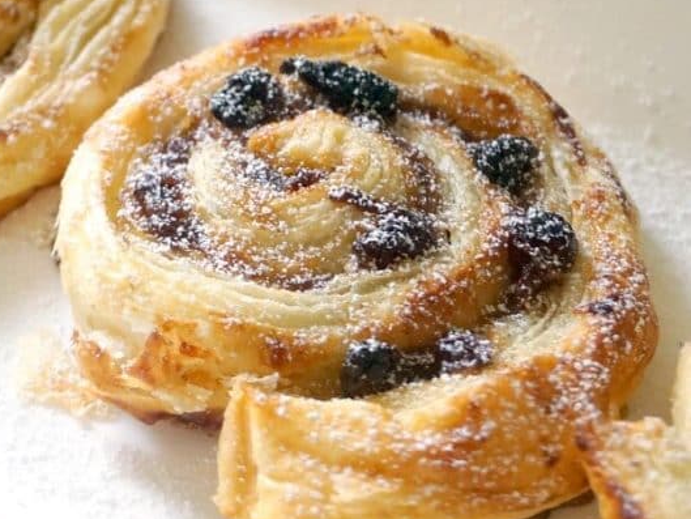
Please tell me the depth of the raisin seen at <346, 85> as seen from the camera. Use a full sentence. The z-distance from the camera to the raisin seen at <346, 85> is 13.1 inches.
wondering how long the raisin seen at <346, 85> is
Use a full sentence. The estimated length of the raisin seen at <346, 85> is 0.7 inches.
